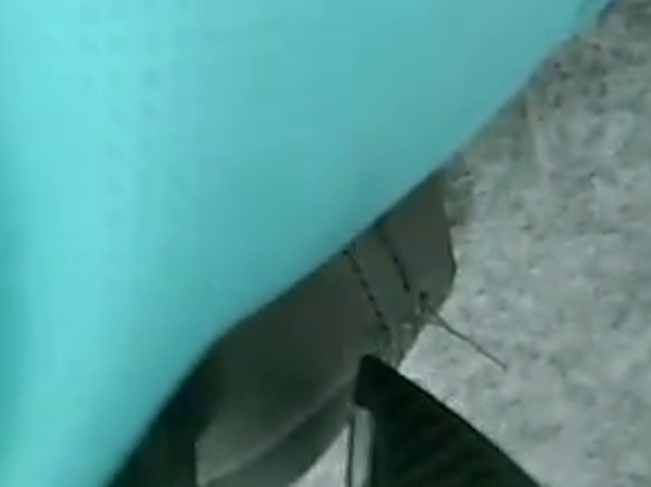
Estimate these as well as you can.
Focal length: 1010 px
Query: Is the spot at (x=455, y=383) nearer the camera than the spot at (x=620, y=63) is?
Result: no
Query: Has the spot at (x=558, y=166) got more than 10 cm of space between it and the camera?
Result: yes
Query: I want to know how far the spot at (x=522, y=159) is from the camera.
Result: 15.9 cm.
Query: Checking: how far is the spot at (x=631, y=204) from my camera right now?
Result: The spot at (x=631, y=204) sits about 16.6 cm away.
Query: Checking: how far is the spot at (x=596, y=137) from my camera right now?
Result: Looks like 15.9 cm.
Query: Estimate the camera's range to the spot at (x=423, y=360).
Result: 17.6 cm from the camera.
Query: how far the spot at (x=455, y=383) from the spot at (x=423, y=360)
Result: They're about 0.8 cm apart.
